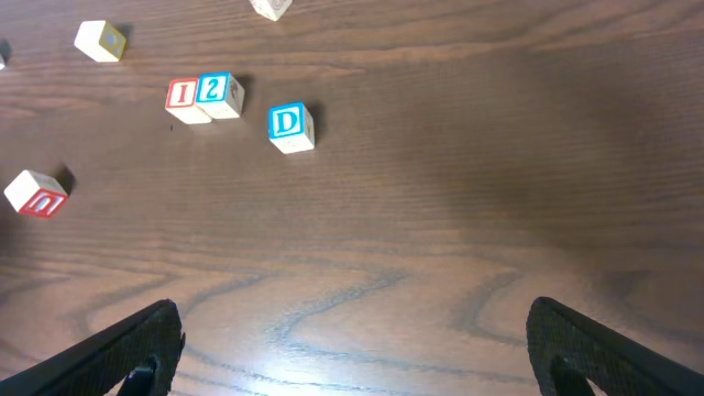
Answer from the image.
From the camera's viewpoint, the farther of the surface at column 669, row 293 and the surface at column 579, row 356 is the surface at column 669, row 293.
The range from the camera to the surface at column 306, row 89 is 33 cm.
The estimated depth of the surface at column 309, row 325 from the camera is 27 cm.
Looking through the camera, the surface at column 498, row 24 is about 31 cm away.
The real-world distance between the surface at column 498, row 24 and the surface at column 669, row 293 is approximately 24 cm.
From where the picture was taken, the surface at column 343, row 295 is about 27 cm away.
